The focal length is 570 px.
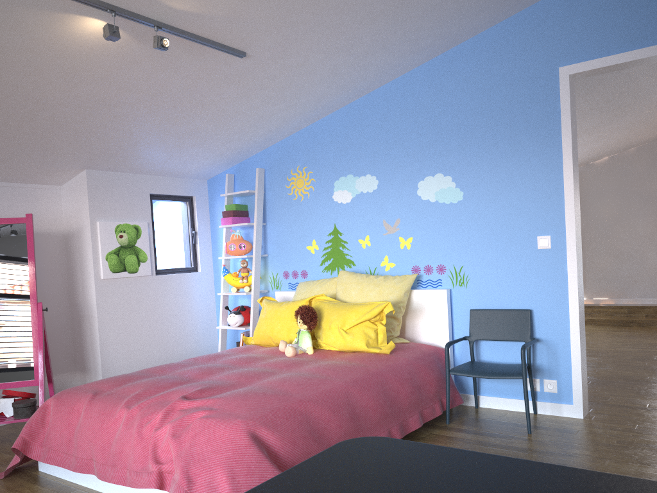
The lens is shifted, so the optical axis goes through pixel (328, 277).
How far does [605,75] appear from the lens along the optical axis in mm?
5138

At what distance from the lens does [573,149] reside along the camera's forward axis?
342cm

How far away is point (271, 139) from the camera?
4.64 meters

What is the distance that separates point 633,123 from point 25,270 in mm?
7152

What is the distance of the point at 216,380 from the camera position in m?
3.02

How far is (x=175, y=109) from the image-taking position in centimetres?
368

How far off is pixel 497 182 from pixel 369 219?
100cm

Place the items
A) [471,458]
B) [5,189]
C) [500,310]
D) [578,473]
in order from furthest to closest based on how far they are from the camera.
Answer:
[5,189] > [500,310] > [471,458] > [578,473]

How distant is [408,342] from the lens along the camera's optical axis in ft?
12.6

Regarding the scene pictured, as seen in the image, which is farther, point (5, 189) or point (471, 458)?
point (5, 189)

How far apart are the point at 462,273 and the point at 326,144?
149 cm

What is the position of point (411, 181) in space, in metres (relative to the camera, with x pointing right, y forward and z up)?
(0.59, 4.04, 0.68)

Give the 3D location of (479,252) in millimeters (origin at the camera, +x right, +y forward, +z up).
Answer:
(1007, 3787, 168)

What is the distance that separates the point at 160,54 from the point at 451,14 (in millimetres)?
1689

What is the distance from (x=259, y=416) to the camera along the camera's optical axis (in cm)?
242

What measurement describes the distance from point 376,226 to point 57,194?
2525mm

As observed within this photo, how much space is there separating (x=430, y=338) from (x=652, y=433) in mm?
1424

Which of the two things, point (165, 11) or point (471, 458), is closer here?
point (471, 458)

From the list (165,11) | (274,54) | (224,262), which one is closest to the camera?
(165,11)

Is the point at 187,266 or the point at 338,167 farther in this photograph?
the point at 187,266

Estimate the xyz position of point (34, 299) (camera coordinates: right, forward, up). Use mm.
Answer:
(-1944, 3754, -143)

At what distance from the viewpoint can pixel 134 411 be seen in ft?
8.79

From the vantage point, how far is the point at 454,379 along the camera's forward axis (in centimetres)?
396
